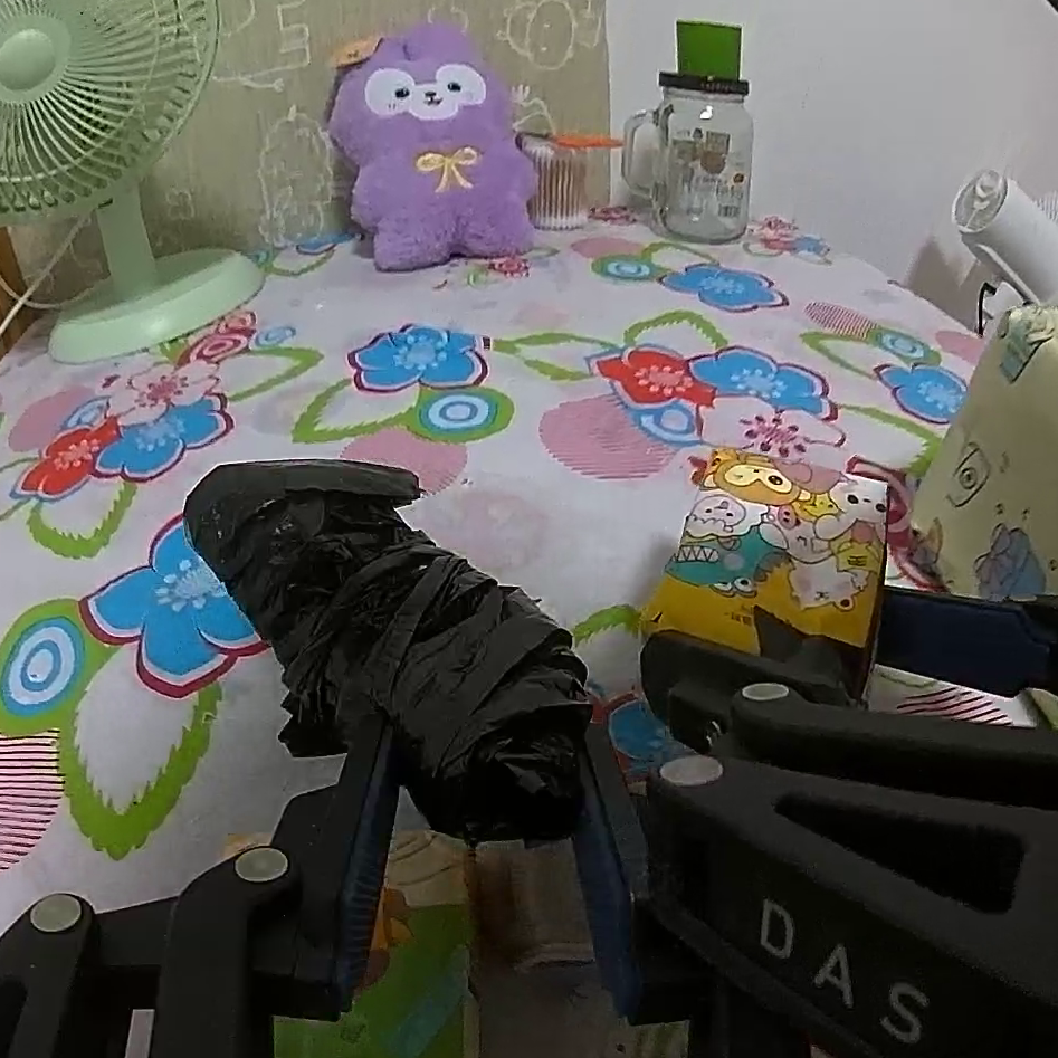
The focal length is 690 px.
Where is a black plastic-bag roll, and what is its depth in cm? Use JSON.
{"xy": [384, 628], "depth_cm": 12.6}
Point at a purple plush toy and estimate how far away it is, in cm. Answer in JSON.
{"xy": [421, 114], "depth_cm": 41.5}
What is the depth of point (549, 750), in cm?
10.3
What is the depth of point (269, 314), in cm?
41.8
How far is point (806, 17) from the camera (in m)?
0.475
